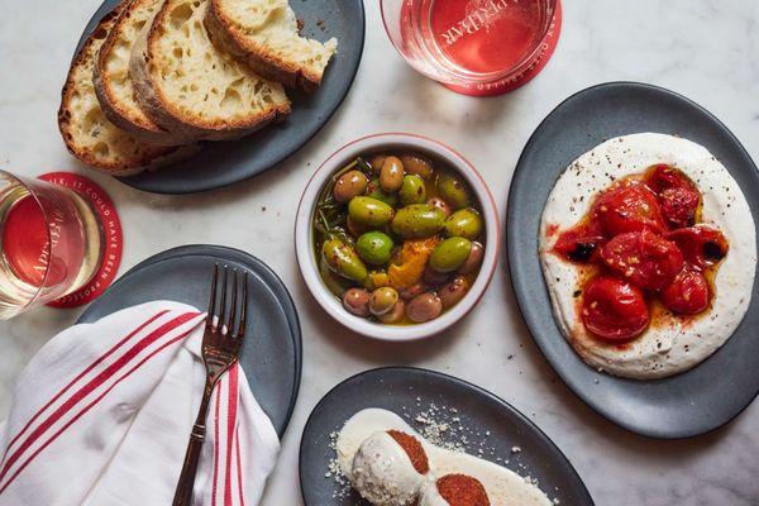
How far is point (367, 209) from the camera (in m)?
0.59
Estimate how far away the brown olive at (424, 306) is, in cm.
59.8
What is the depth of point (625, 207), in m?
0.59
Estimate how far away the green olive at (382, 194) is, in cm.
60.9
